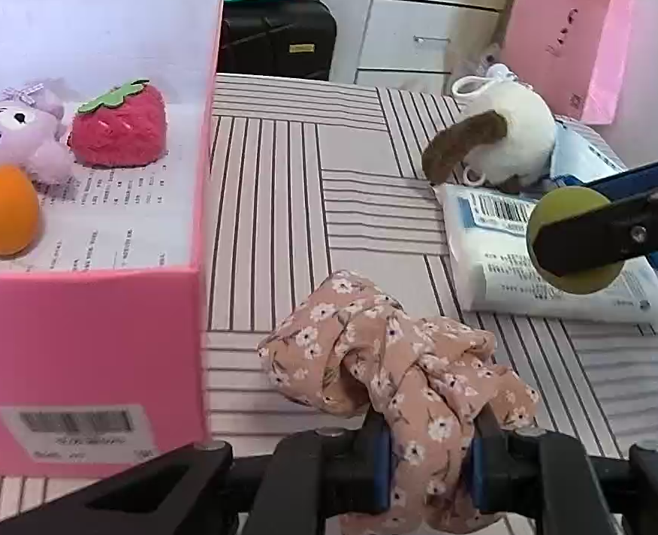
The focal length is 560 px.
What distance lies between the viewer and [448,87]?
1.329 m

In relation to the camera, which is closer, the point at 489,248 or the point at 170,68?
the point at 489,248

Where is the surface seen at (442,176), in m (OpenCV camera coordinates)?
(0.068, -0.056, 0.336)

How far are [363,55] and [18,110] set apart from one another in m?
1.067

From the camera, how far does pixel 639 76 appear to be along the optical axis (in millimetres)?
835

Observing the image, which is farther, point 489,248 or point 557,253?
point 489,248

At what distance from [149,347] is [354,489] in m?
0.067

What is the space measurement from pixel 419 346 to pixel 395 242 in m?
0.184

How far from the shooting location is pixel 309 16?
0.945m

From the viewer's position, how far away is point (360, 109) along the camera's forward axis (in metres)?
0.430

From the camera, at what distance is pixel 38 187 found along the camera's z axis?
299 mm

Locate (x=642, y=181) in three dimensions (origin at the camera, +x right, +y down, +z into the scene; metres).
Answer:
(0.122, -0.035, 0.194)

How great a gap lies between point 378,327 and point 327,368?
0.016 m

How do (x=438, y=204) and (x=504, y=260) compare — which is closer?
(x=504, y=260)

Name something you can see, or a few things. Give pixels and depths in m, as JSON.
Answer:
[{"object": "pink box", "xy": [9, 339], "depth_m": 0.128}, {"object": "striped bedcover", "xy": [302, 173], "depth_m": 0.354}, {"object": "brown ear", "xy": [470, 141], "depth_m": 0.330}, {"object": "red strawberry", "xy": [119, 129], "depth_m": 0.308}, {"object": "orange egg", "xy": [3, 210], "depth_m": 0.246}]

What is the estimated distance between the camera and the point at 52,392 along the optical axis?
0.146 metres

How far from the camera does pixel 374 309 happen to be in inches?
5.80

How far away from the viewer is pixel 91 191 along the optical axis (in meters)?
0.304
